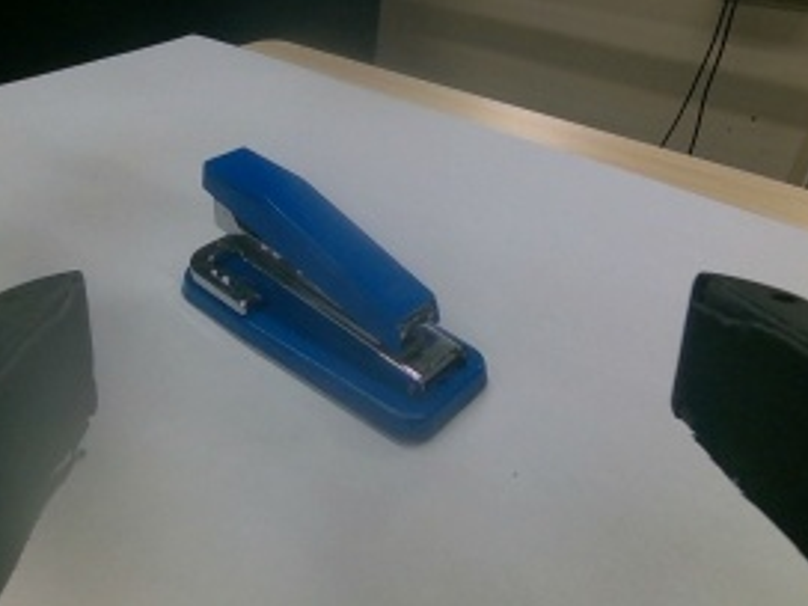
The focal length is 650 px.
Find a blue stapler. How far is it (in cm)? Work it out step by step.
Pixel: (295, 280)
Edges: (283, 361), (369, 240)
Size in the image = √((369 - 283)² + (361 - 240)²) = 148 px
Physical size ≈ 5.6 cm
Distance = focal length × physical size / size in the image = 650 × 5.6 / 148 = 24.6 cm
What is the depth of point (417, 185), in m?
0.374
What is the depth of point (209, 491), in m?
0.202
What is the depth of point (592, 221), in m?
0.339
